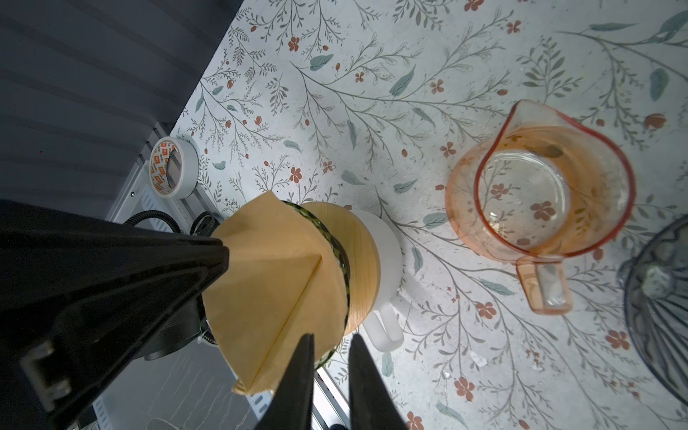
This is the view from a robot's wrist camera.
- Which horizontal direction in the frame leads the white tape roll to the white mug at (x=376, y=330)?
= right
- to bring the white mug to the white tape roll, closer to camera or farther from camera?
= farther
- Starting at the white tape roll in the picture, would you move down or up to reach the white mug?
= down
